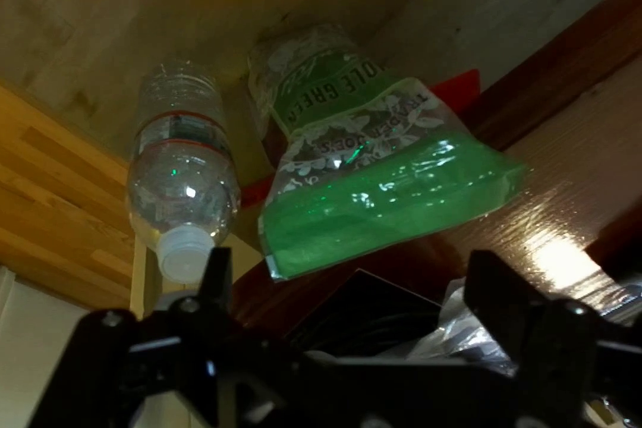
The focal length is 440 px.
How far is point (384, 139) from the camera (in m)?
0.218
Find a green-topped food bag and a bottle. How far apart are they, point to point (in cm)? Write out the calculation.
Green-topped food bag: at (389, 176), depth ~ 20.4 cm
Bottle: at (183, 191), depth ~ 22.0 cm
Difference in the image plane ~ 10.0 cm
Depth difference = 22.0 - 20.4 = 1.6 cm
Straight-line distance = sqrt(difference in the image plane**2 + depth difference**2) = sqrt(10.0**2 + 1.6**2) = 10.1 cm
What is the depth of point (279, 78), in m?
0.280
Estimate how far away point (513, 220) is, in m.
0.296
